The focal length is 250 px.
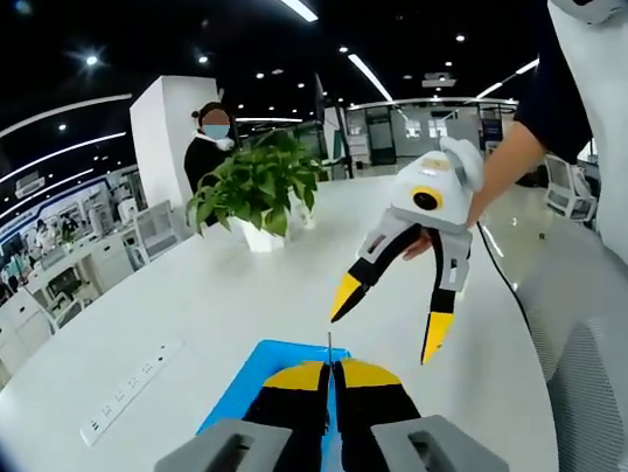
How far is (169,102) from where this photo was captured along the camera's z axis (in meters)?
2.491

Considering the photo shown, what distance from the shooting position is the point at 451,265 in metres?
0.202

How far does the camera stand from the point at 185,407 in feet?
0.804

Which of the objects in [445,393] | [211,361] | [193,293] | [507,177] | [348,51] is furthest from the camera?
[348,51]

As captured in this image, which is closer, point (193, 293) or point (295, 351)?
point (295, 351)

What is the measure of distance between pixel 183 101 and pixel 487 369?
3.786 m

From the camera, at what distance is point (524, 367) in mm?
191

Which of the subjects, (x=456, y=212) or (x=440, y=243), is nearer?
(x=456, y=212)

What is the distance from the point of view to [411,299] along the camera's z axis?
0.393 m

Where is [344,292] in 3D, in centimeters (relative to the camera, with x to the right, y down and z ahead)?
(3.0, 5.5, 23.2)

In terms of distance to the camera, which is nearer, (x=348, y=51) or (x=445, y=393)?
(x=445, y=393)

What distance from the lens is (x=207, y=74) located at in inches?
117.90

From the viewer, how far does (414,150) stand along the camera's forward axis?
535.4 cm

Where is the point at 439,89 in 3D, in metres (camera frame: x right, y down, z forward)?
(2.938, -3.602, 4.618)

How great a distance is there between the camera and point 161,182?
9.451ft

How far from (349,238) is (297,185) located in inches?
8.51

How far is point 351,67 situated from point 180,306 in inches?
193.07

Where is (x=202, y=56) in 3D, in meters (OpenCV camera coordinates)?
(-1.578, -2.493, 2.484)

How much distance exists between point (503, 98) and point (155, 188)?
295.81 inches

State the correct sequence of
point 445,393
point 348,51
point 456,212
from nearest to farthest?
point 456,212 < point 445,393 < point 348,51

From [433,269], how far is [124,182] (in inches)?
254.91

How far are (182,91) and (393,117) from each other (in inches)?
182.89

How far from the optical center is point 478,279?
1.286 ft
